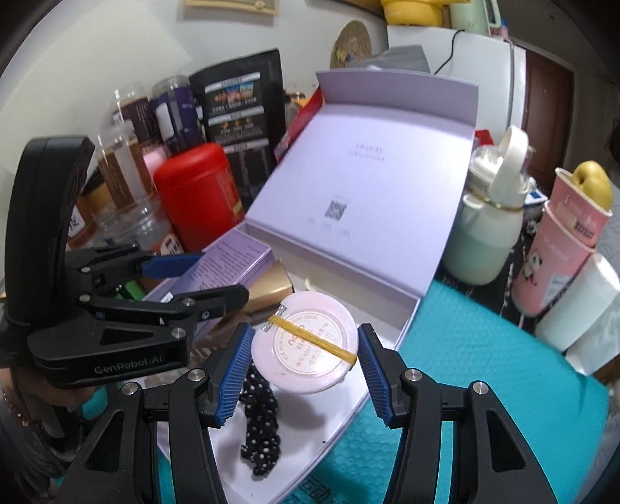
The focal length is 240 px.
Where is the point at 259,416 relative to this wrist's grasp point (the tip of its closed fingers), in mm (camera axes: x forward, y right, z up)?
(24, -36, -79)

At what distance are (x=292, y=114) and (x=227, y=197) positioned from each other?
0.259 metres

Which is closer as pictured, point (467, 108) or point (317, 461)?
point (317, 461)

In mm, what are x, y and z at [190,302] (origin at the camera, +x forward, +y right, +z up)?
(117, -62, -21)

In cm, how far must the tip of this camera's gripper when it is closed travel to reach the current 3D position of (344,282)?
10.9

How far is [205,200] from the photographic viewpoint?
0.842ft

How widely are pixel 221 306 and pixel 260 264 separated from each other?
0.043m

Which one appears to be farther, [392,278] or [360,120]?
[360,120]

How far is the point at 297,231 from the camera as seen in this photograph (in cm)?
24.5

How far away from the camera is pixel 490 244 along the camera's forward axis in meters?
0.196

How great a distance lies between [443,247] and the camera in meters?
0.179

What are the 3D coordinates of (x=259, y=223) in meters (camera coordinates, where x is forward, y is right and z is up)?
(0.273, -0.053, 0.048)

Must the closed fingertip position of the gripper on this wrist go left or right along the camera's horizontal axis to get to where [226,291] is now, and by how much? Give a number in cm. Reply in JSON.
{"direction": "left", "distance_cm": 5.0}

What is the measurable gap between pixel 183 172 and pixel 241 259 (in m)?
0.148

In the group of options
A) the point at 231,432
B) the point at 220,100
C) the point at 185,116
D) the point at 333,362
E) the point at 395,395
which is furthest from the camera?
the point at 220,100

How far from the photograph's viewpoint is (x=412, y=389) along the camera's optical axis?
0.067 metres

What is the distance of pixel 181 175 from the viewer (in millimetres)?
230

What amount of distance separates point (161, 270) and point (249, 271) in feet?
0.236

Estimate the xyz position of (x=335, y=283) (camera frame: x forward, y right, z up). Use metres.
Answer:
(0.241, 0.030, -0.020)

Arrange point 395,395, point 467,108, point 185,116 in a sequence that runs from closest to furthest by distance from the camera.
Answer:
point 395,395
point 467,108
point 185,116

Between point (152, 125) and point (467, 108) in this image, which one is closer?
point (467, 108)

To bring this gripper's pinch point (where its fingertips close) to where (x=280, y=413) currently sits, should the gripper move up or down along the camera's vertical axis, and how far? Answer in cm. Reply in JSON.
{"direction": "down", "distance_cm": 9.1}

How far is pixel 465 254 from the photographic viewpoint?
22.5cm

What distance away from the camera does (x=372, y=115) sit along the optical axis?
0.258 metres

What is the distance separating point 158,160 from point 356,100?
28.9cm

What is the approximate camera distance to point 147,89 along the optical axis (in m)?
0.239

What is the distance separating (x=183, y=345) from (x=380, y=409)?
84 millimetres
